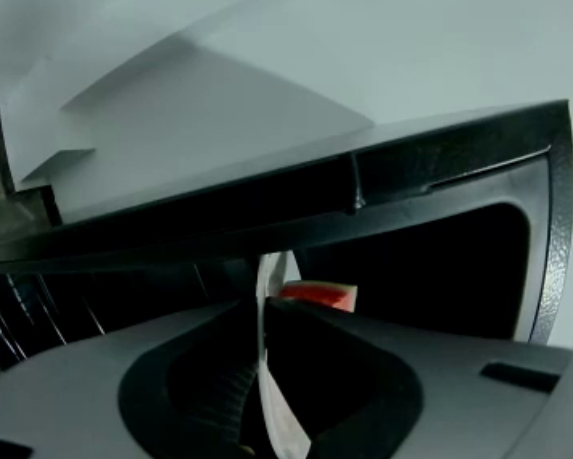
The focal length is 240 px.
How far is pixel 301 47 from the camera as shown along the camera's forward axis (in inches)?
13.89

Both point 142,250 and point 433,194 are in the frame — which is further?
point 142,250

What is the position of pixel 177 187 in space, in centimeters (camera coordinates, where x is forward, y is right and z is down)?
(48.9, -23.5, -8.6)

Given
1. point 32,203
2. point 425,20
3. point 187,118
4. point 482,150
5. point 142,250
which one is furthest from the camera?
point 32,203

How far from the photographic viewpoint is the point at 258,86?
392 mm

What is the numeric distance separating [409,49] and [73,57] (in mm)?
682

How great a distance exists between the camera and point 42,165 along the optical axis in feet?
1.417

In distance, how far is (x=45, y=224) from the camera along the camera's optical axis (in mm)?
605

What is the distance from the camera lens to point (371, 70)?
353 mm

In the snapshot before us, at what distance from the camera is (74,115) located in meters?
0.418

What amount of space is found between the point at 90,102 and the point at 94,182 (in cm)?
21.7

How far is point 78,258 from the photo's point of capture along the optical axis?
0.425ft

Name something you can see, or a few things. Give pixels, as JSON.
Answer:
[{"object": "plate", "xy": [271, 395]}, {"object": "watermelon", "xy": [316, 295]}]

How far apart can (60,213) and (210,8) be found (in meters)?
0.763

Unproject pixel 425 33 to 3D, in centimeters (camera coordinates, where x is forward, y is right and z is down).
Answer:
(30.8, 25.3, -32.3)

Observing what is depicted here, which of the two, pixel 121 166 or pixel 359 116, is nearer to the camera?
pixel 359 116

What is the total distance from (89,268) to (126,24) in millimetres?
467

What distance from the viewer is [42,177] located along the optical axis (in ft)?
1.734
